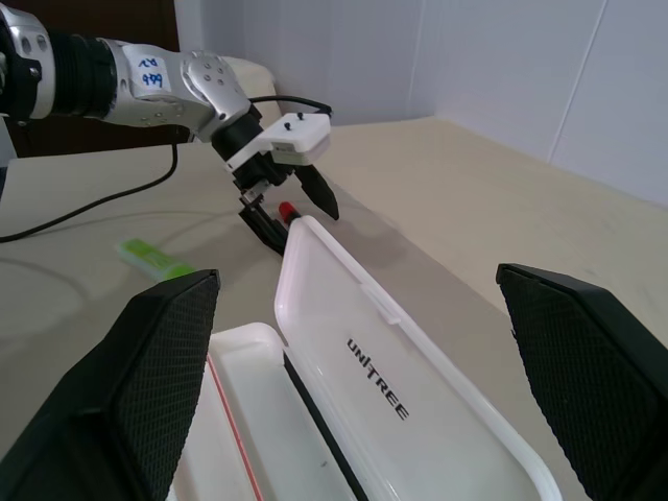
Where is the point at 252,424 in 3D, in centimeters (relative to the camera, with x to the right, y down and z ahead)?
(-4.6, 10.4, 24.4)

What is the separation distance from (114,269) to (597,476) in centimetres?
38.7

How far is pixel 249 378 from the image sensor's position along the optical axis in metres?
0.270

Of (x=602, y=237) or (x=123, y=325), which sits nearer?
(x=123, y=325)

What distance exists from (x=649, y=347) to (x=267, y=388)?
0.233 meters

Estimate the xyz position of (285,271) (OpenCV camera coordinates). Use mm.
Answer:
(-27, 14, 258)

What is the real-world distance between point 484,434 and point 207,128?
312mm

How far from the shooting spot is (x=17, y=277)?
35.0 centimetres

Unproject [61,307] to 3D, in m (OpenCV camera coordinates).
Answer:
(-0.215, 0.046, 0.325)

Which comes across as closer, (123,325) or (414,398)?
(123,325)

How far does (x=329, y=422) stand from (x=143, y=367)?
18.3 centimetres

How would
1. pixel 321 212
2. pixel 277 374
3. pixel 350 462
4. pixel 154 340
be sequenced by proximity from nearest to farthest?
pixel 154 340 → pixel 350 462 → pixel 277 374 → pixel 321 212

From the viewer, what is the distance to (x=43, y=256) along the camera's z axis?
0.378 metres

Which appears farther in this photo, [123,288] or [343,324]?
[123,288]

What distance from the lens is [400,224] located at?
1.666 feet

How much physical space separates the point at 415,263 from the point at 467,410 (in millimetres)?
292

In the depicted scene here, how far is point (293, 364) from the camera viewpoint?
26.0 centimetres

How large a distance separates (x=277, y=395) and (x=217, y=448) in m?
0.047

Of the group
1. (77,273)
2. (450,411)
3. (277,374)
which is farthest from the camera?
(77,273)

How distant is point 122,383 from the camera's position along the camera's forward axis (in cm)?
5.8

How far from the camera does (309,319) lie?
0.252 m

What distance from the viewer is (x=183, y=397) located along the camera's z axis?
7.7 cm

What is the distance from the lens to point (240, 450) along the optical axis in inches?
9.14
